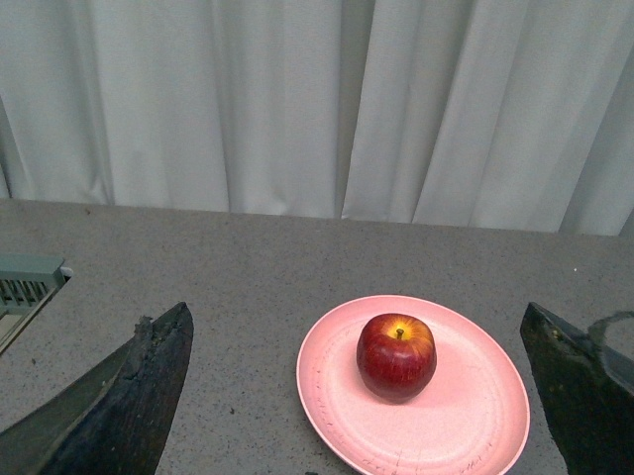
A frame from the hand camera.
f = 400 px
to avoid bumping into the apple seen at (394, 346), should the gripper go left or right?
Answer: Left
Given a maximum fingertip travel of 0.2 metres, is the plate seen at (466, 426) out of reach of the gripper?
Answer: Yep
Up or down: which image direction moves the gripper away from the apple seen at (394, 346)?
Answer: Up
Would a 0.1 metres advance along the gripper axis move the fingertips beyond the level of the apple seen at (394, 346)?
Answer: Nope
